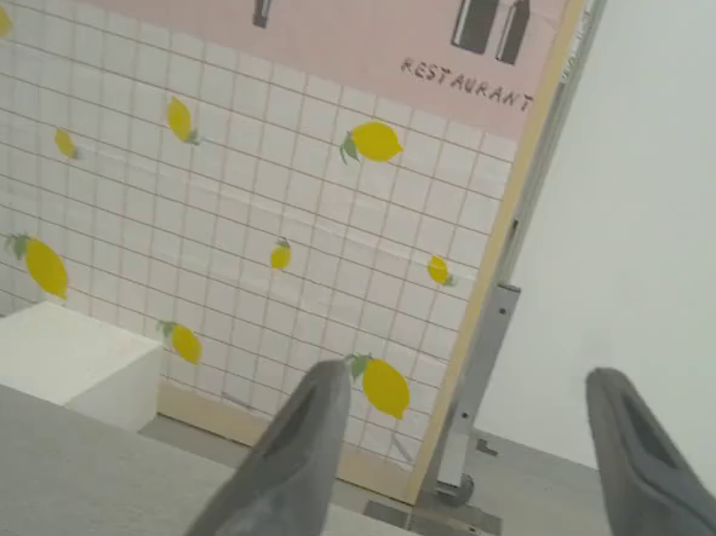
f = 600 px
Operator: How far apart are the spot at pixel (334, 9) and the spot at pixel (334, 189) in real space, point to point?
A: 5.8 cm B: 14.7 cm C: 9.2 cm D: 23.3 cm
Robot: D
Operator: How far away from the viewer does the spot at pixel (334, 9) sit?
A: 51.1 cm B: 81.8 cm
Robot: B
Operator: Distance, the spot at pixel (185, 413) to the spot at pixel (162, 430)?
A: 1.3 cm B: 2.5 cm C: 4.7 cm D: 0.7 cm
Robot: C
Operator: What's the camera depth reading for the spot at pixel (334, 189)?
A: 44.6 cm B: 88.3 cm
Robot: B
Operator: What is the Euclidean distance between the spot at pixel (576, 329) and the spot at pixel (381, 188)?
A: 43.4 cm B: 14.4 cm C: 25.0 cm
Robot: A
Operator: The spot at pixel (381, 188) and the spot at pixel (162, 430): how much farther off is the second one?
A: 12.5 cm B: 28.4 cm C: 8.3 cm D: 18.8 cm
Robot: D
